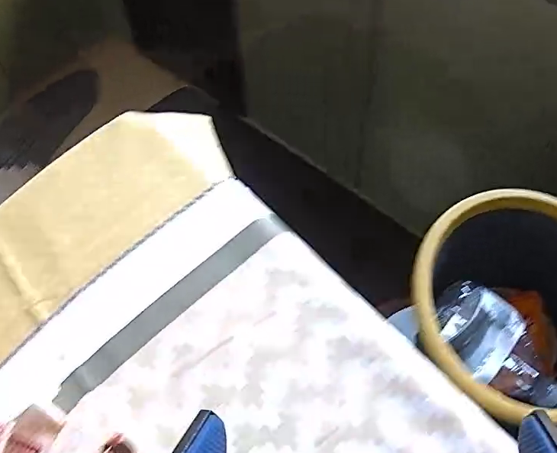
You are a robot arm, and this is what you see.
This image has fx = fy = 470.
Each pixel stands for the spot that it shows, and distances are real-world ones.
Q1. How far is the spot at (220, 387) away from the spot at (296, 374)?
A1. Around 5cm.

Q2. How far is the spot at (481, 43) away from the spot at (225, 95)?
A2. Around 88cm.

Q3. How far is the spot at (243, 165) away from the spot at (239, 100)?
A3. Around 20cm.

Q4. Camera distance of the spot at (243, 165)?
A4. Approximately 129cm.

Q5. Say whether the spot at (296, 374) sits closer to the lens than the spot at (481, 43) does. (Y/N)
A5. Y

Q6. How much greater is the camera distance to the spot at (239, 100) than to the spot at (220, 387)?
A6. Around 103cm, I think.

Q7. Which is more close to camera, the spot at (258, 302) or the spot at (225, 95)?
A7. Should be the spot at (258, 302).

